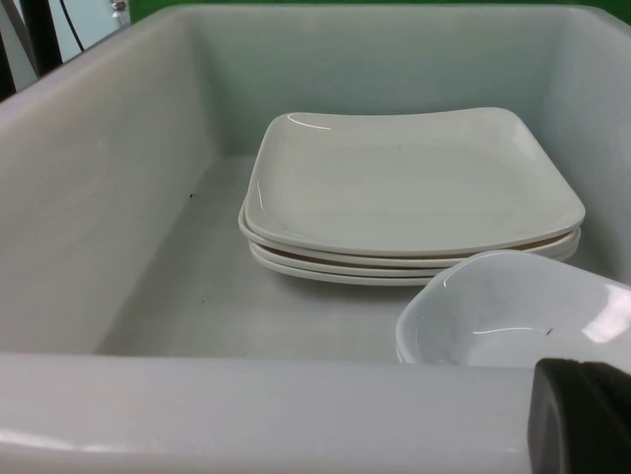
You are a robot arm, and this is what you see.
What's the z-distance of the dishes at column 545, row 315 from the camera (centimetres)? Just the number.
29.6
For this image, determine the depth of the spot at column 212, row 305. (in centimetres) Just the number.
39.7
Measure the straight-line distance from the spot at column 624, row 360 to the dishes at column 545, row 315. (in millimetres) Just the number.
43
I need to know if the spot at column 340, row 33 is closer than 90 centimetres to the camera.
Yes
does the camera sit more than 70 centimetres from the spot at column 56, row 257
No
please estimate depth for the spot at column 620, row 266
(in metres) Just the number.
0.391
